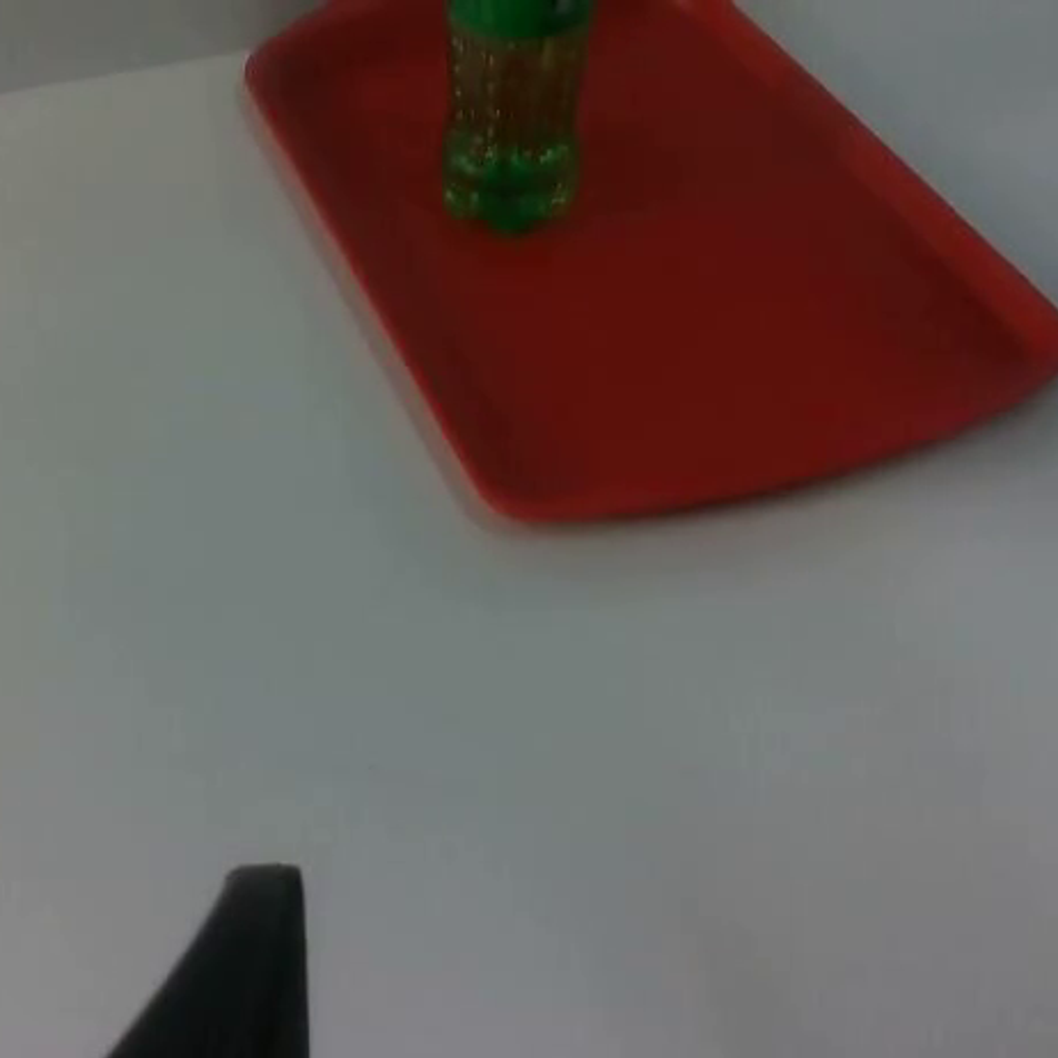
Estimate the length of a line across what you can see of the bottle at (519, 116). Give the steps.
Actual size ≈ 5.2 cm
Opposite edges: (450, 115), (573, 117)
Size in pixels = √((573 − 450)² + (117 − 115)²) = 123 px
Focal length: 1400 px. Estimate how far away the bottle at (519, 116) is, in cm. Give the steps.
Depth = focal length × actual size ÷ size in pixels = 1400 × 5.2 ÷ 123 = 59.2 cm
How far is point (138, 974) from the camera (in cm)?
41.1
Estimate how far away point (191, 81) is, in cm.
71.9
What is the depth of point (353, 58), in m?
0.712
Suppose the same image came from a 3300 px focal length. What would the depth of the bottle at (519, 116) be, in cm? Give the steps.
Depth = focal length × actual size ÷ size in pixels = 3300 × 5.2 ÷ 123 = 139.5 cm
